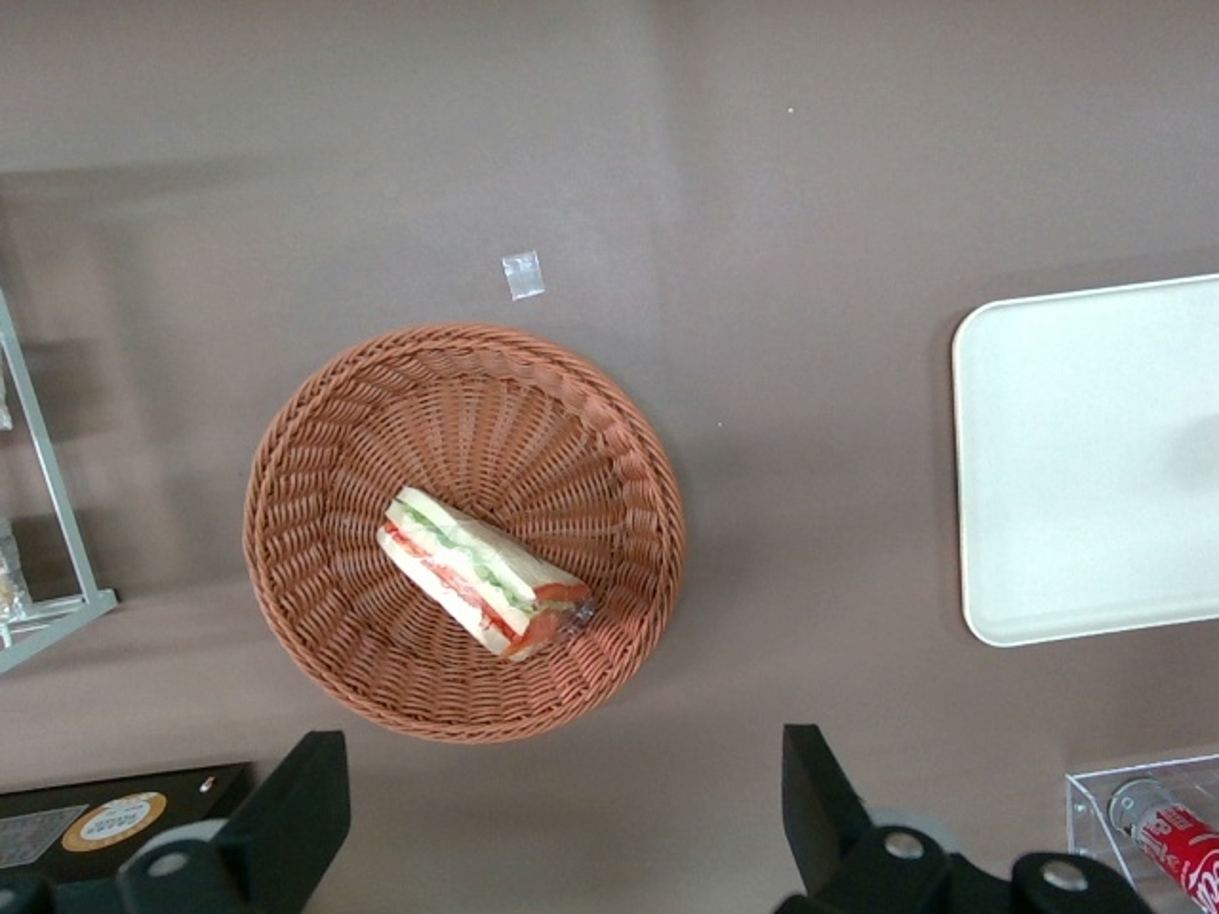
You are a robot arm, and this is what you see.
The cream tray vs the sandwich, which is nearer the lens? Closer: the sandwich
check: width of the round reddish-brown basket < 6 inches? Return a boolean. False
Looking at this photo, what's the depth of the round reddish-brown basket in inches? It's roughly 20.4 inches from the lens.
